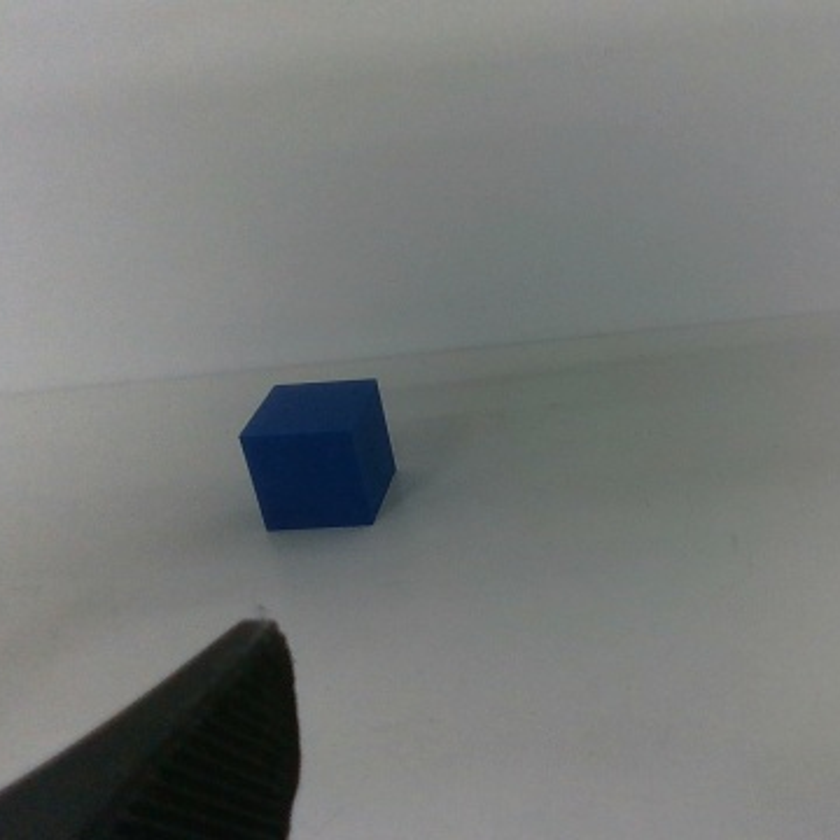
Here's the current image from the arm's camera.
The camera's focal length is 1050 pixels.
Q: I need the width of the blue cube @ (313, 439). Answer in millimeters.
A: 68 millimeters.
Q: Can you tell how far the blue cube @ (313, 439) is from the camera, in millimeters?
A: 463 millimeters.
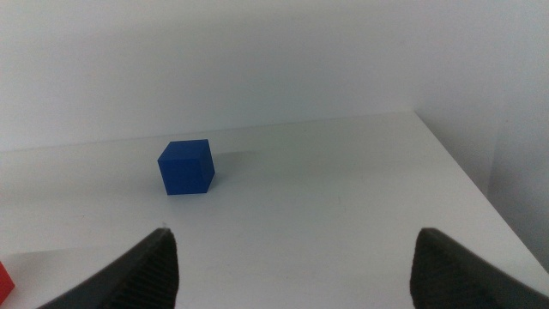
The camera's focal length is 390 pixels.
Q: Can you tell how far the blue cube @ (185, 162) is from the camera, in millimeters?
A: 464 millimeters.
